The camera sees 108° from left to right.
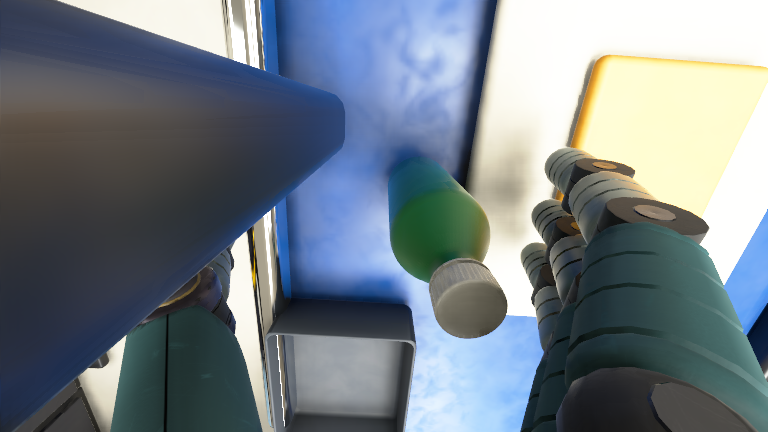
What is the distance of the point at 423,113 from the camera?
246mm

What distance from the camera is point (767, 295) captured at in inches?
12.39

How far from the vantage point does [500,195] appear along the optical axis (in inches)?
9.25

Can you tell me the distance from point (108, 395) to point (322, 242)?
192.7 centimetres

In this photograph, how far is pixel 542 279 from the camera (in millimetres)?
181

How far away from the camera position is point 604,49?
7.79 inches

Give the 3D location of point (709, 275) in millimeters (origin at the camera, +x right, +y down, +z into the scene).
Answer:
(85, 15, 74)

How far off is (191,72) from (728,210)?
37.7 centimetres

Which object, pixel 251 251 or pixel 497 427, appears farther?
pixel 497 427

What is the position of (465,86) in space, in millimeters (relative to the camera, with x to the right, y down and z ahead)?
(69, -109, 238)

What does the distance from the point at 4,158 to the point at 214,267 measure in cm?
13.2

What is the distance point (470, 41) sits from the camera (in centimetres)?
22.7

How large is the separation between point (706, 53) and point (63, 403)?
2.25 meters

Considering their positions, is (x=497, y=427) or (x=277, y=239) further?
(x=497, y=427)

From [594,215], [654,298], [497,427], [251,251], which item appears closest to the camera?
[654,298]

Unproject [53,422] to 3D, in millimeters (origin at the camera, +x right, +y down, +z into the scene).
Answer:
(-1452, 907, 1240)

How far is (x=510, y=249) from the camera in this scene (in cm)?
25.2

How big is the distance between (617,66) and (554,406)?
0.22 m

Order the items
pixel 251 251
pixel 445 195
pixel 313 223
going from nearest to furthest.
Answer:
1. pixel 445 195
2. pixel 251 251
3. pixel 313 223

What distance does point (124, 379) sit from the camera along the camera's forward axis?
0.09 metres

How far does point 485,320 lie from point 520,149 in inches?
6.56

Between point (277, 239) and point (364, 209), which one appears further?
point (364, 209)

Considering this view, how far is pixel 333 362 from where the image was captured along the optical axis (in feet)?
1.10
